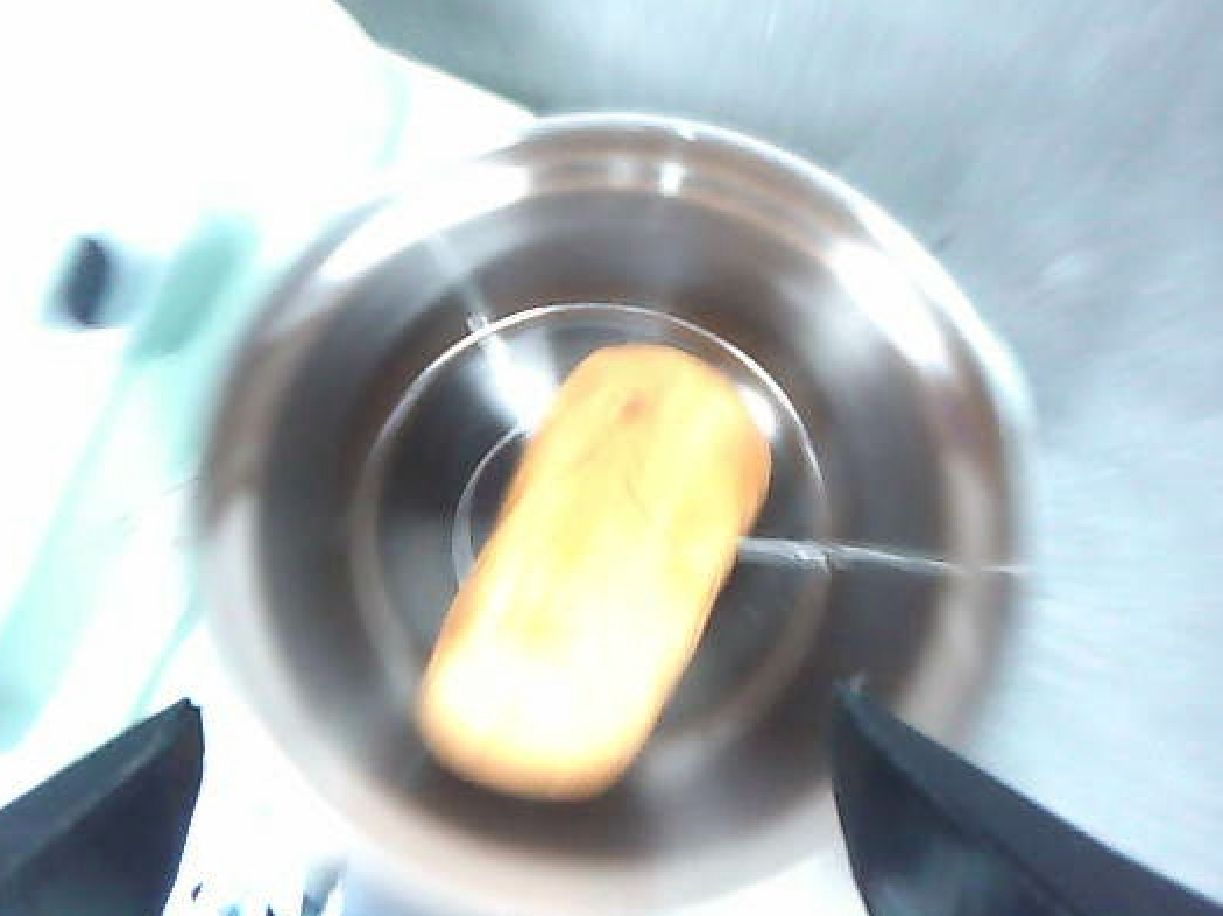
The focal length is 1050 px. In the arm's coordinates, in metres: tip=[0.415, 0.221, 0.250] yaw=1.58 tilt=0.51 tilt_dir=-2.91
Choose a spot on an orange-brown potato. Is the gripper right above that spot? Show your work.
Orange-brown potato: pixel (599, 565)
Spot straight below the gripper: (565, 682)
Offset right in the picture ≈ 0.006 m
Offset up in the picture ≈ 0.022 m
Picture right, in the arm's axes = (cos(yaw), sin(yaw)) = (cos(1.58), sin(1.58)) = (-0.009, 1.000)
Picture up, in the arm's axes = (-sin(yaw), cos(yaw)) = (-1.000, -0.009)
Move = offset right * picture right + offset up * picture up = 0.006 * (-0.009, 1.000) + 0.022 * (-1.000, -0.009) = (-0.022, 0.006) m
Target = tip + move = (0.415, 0.221) + (-0.022, 0.006) = (0.393, 0.227) m
Distance to move = sqrt((-0.022)^2 + 0.006^2) = 0.023 m
Lined up (within 0.02 m)? 0.023 >= 0.02, so no
